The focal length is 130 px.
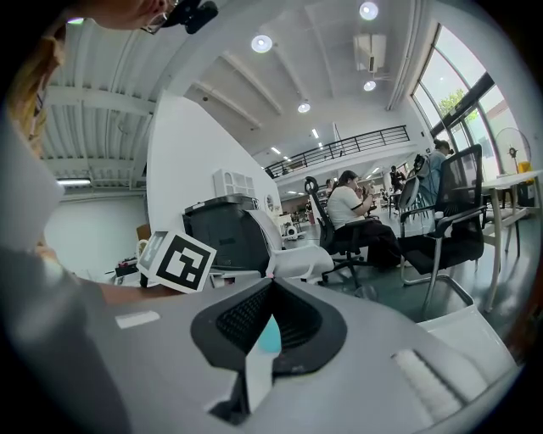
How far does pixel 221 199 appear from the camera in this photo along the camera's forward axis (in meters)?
0.853

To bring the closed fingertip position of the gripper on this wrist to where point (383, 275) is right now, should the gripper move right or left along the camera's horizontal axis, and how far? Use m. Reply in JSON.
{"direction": "right", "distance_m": 1.107}

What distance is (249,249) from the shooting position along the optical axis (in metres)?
0.892

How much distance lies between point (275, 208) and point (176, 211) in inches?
130.35

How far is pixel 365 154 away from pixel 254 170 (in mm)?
4008

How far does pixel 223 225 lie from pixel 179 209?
462 mm

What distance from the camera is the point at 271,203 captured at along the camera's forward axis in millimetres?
4001

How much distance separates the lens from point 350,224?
0.974 metres

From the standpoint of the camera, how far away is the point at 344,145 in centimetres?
441.1

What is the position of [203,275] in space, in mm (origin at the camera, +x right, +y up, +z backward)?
(-90, -78, -144)

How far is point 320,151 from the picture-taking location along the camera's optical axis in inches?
194.21

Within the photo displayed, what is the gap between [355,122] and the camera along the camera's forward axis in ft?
12.597

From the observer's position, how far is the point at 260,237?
1.089 meters

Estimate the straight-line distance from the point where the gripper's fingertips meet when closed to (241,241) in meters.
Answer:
0.804

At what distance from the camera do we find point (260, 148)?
6.011 m

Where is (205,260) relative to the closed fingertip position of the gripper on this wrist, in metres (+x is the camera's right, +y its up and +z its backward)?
(-0.082, -0.007, -0.047)

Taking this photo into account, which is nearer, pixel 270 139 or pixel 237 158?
pixel 237 158

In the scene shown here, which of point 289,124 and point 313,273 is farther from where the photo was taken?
point 289,124

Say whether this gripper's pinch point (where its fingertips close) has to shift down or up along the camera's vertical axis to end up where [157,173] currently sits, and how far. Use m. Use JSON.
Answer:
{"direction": "up", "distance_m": 0.404}

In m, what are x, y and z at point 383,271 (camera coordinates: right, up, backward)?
(1.142, -0.586, -1.020)

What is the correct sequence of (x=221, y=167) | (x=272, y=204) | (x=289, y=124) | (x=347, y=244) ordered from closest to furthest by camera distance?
(x=347, y=244), (x=221, y=167), (x=272, y=204), (x=289, y=124)

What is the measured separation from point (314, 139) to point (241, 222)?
6105 millimetres

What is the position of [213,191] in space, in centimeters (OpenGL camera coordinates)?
(-108.9, 44.4, -219.7)

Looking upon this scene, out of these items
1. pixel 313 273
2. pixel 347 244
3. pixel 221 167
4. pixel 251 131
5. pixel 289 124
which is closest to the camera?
pixel 313 273

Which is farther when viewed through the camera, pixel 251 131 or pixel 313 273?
pixel 251 131

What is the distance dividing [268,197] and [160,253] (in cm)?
382.2

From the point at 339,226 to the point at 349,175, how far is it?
0.543 metres
